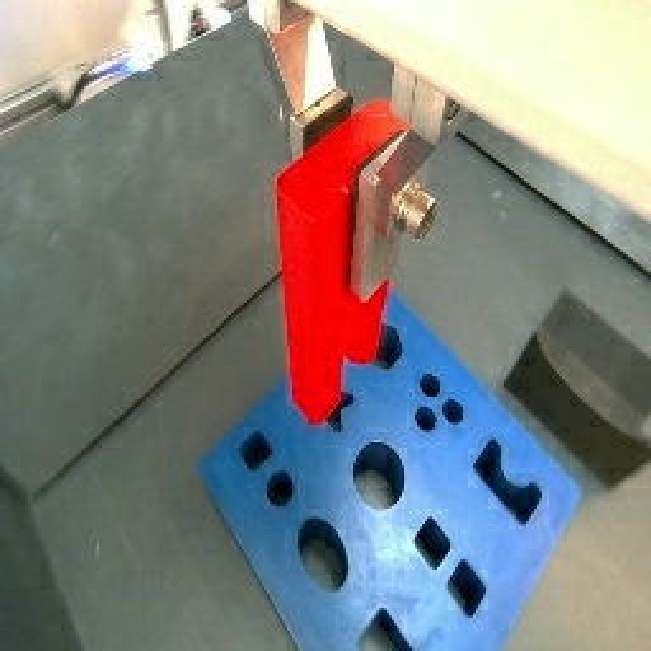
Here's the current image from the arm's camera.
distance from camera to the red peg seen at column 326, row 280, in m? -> ~0.136 meters
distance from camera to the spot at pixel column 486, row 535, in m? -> ~0.314 meters
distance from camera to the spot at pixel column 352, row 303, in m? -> ~0.158 meters
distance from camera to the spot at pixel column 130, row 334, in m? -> ~0.402 meters
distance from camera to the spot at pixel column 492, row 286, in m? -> ~0.486 meters
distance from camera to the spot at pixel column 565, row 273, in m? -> ~0.495 meters
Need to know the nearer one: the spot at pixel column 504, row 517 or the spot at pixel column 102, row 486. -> the spot at pixel column 504, row 517
